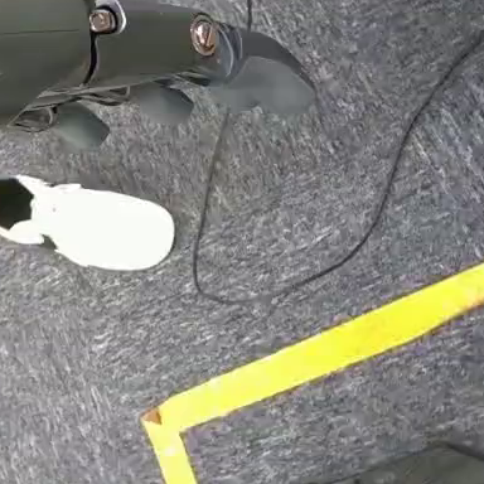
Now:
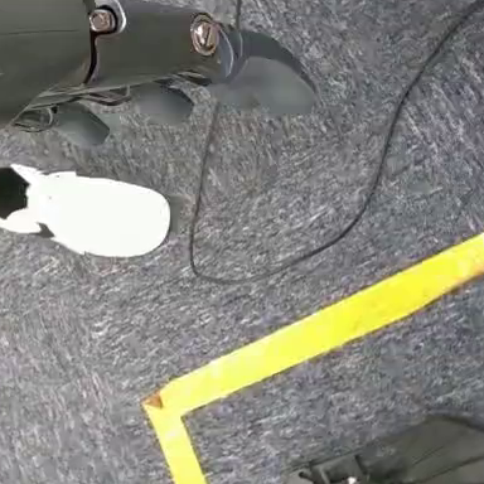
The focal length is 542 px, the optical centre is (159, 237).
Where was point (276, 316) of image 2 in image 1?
[278, 336]
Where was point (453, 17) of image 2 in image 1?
[464, 42]
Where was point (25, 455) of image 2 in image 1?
[21, 466]
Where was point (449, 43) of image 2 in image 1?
[459, 69]
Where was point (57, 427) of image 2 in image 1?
[54, 439]
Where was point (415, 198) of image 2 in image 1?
[421, 223]
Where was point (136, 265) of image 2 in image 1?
[139, 279]
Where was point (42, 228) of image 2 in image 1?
[45, 240]
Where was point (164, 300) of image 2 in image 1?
[165, 315]
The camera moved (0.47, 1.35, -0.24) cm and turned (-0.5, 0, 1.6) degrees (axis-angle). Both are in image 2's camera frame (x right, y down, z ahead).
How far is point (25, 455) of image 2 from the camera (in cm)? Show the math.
In image 1: (21, 466)
Lens distortion: small
Without the rotation = (21, 466) rotated by (0.5, 0, -1.6) degrees = (28, 464)
Disparity in y = 464 - 455 = 9 px, too small to triangulate
Estimated depth ≈ 79.6 cm
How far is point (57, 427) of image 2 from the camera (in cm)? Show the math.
In image 1: (54, 439)
Lens distortion: small
Without the rotation = (54, 439) rotated by (0.5, 0, -1.6) degrees = (60, 436)
Disparity in y = 436 - 427 = 9 px, too small to triangulate
Estimated depth ≈ 76.9 cm
